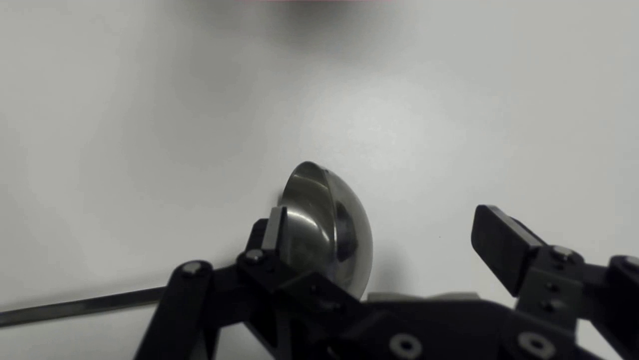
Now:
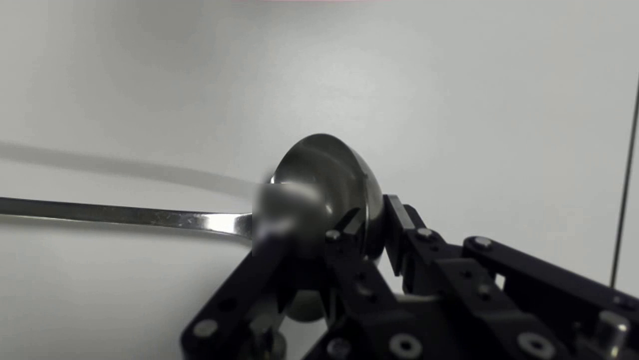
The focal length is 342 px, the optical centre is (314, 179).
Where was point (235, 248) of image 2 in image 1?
hidden
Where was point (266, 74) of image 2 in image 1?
[301, 131]
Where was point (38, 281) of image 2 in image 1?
[83, 330]
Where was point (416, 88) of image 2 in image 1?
[451, 141]
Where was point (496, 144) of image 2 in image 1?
[538, 198]
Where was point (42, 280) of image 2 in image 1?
[87, 329]
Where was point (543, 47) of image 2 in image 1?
[587, 97]
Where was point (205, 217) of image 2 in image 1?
hidden
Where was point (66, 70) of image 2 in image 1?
[121, 132]
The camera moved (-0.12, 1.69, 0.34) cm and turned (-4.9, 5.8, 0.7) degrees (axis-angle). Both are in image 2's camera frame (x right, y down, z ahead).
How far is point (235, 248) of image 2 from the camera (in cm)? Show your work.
Same point in image 1: hidden, so can't triangulate
Estimated depth ≈ 21.5 cm
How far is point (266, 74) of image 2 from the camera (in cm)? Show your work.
Same point in image 1: (301, 131)
Lens distortion: small
Corrected for the turn = (301, 131) rotated by (4.9, -5.8, -0.7) degrees = (265, 101)
Parallax in y = 101 − 74 = 27 px
Pixels from centre = 101 − 179 = -78 px
Depth = (focal length × move down − pixels from centre × move ahead) ÷ parallax = (342 × 1.69 − (-78) × 0.34) ÷ 27 = (577.98 − (-26.52)) ÷ 27 = 604.5 ÷ 27 = 22.4 cm
